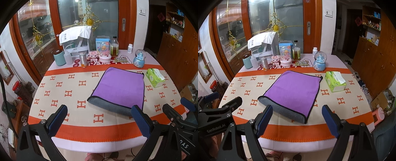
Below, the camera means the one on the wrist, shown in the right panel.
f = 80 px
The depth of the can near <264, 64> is twenty-two inches.
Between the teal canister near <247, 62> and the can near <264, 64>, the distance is nine inches.
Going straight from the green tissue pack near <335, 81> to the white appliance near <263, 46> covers twenty-seven inches.
